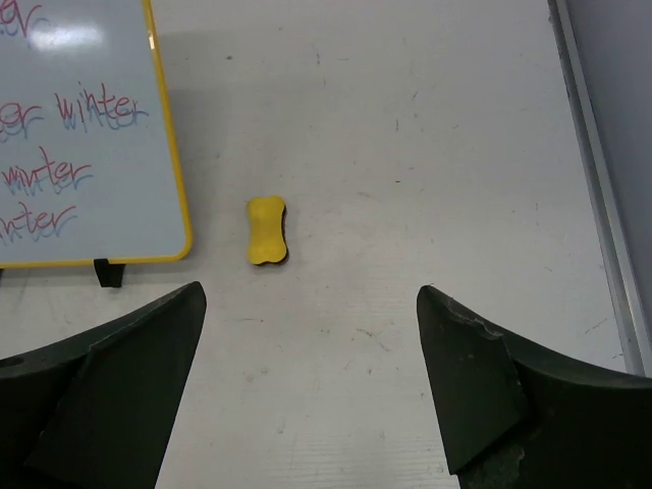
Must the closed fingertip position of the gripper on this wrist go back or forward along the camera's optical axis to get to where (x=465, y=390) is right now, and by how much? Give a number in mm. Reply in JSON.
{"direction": "back", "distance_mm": 49}

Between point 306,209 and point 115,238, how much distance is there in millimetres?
192

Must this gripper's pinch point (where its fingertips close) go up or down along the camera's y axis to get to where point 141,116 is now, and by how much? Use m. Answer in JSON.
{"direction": "up", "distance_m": 0.135}

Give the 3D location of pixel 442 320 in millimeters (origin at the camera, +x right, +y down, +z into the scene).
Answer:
(35, 21, 119)

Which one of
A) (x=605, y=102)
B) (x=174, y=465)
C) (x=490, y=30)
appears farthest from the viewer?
(x=490, y=30)

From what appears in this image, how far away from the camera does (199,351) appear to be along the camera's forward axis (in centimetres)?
39.6

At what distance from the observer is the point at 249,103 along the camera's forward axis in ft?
1.558

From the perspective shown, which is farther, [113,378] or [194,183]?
[194,183]

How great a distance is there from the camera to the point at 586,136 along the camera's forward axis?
426mm

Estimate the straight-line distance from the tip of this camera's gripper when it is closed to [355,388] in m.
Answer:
0.251

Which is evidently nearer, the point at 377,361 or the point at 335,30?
the point at 377,361

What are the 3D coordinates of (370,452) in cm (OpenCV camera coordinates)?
(3.9, 18.1, 35.5)

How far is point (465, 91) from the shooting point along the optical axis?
1.482 ft

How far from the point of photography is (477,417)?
0.092 metres

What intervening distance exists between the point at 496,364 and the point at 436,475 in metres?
0.320

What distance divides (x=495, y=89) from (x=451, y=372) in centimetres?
43.1

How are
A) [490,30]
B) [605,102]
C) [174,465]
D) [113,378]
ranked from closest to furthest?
[113,378] → [174,465] → [605,102] → [490,30]

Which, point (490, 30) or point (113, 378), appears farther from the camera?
point (490, 30)

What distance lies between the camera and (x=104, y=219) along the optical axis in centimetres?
38.5

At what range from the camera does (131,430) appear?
9.7cm

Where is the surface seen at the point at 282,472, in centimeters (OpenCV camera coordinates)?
(-3.9, 20.0, 35.8)

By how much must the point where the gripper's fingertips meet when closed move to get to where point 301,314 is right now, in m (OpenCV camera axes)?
(-0.019, 0.047, 0.248)

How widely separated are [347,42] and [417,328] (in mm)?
351

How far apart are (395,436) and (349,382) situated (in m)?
0.062

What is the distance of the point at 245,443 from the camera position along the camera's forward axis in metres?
0.368

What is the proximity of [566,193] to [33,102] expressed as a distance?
20.39 inches

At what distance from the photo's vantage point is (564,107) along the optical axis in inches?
17.09
